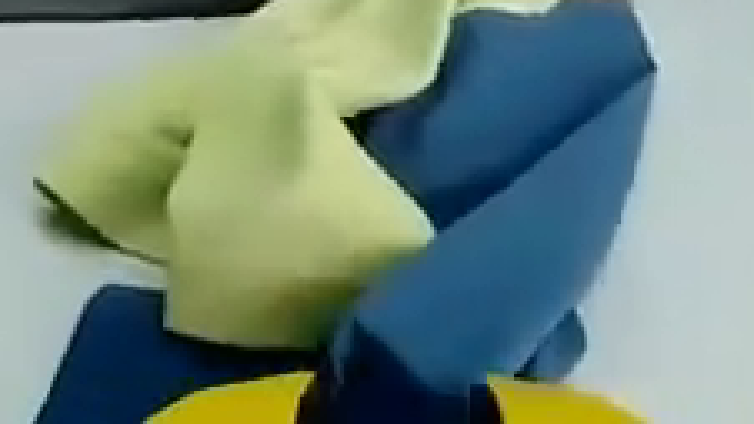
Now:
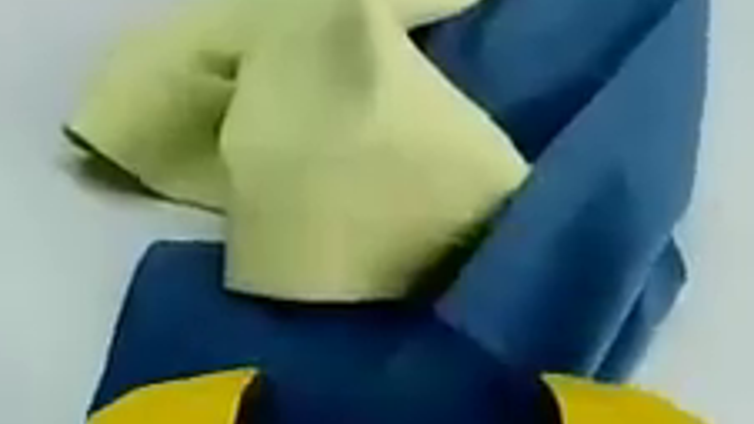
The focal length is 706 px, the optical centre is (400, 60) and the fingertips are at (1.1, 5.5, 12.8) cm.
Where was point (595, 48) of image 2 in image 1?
[528, 137]
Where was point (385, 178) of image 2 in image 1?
[309, 244]
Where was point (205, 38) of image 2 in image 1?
[165, 108]
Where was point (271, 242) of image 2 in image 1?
[206, 292]
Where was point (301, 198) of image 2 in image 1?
[235, 257]
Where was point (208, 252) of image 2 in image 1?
[151, 298]
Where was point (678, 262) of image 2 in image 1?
[579, 332]
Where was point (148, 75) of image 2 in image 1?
[112, 137]
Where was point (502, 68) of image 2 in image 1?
[435, 153]
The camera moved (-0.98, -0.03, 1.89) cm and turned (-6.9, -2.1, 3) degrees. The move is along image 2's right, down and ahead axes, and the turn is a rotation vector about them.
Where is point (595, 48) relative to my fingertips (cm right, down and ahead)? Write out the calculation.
Match in image 1: (528, 137)
Lens distortion: too large to triangulate
Depth ≈ 21.9 cm
Right of the camera ≈ 6.2 cm
Down from the camera ≈ -0.4 cm
From the fingertips = (right, down, depth) − fingertips = (6.2, -0.4, 21.9) − (1.1, 5.5, 12.8) = (5.1, -5.9, 9.1) cm
Between the fingers? no
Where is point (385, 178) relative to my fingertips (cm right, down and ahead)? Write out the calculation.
Match in image 1: (309, 244)
Lens distortion: small
Corrected for the turn = (309, 244) rotated by (6.9, 2.1, -3) degrees = (344, 159)
Parallax in x = 344 − 385 = -41 px
Pixels from centre = 344 − 400 = -56 px
Depth = (focal length × move right − pixels from centre × move ahead) ÷ parallax = (706 × (-0.98) − (-56) × 1.89) ÷ (-41) = (-691.88 − (-105.84)) ÷ (-41) = -586.04 ÷ (-41) = 14.3 cm
Right of the camera = (x − centre x) × depth ÷ focal length = (385 − 400) × 14.3 ÷ 706 = -0.3 cm
Down from the camera = (y − centre y) × depth ÷ focal length = (178 − 60) × 14.3 ÷ 706 = 2.4 cm
From the fingertips = (right, down, depth) − fingertips = (-0.3, 2.4, 14.3) − (1.1, 5.5, 12.8) = (-1.4, -3.1, 1.5) cm
Between the fingers? no
